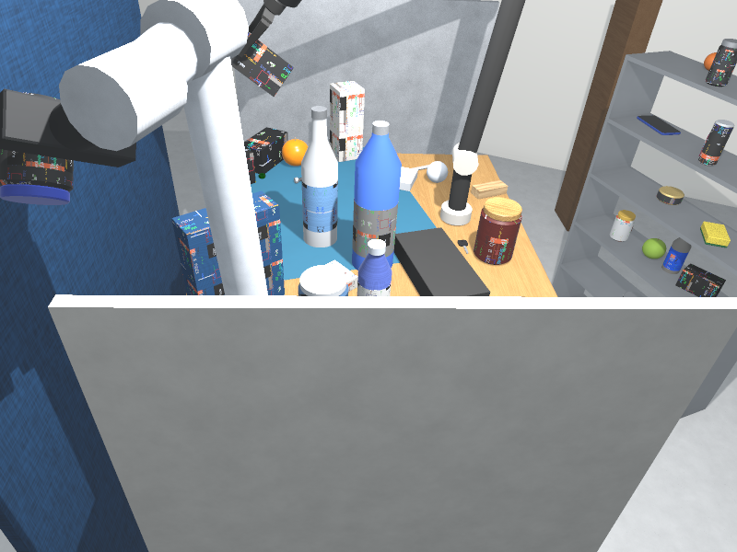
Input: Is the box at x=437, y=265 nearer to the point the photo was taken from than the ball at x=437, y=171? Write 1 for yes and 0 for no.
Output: 1
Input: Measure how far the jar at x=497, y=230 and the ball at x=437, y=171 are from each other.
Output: 36.4 cm
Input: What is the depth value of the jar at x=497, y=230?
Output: 114.0 cm
